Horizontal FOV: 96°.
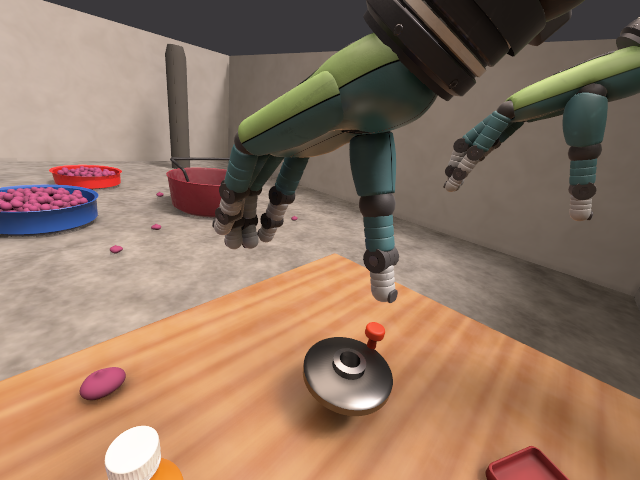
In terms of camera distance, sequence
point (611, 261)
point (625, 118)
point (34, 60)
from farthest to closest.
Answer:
point (34, 60), point (611, 261), point (625, 118)

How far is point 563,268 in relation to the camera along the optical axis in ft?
10.288

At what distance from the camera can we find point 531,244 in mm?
3282

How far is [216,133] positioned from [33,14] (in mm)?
3087

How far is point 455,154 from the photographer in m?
0.327

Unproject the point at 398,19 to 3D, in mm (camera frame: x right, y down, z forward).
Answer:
(28, -80, 103)

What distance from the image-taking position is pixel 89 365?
16.06 inches

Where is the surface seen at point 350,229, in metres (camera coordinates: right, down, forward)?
(0.376, -0.129, 3.524)

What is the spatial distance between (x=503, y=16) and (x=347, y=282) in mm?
655

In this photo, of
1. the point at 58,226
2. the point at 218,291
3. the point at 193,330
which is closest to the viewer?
the point at 193,330

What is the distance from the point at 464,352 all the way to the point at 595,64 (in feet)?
1.548

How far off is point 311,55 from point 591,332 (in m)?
5.050

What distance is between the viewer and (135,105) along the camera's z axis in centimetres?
519.2

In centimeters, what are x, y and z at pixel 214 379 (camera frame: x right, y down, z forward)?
(-15.3, 20.2, 41.4)

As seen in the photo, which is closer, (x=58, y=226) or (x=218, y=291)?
(x=218, y=291)

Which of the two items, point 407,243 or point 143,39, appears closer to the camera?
point 407,243

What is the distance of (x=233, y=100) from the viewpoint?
6333 mm

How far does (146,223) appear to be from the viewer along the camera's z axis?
2862 millimetres

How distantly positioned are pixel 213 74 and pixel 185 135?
70.29 inches

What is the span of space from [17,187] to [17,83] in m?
2.677

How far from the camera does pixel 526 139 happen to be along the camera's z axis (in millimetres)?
3119

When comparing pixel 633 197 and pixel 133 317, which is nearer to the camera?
pixel 133 317

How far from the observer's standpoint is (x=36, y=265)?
77.26 inches
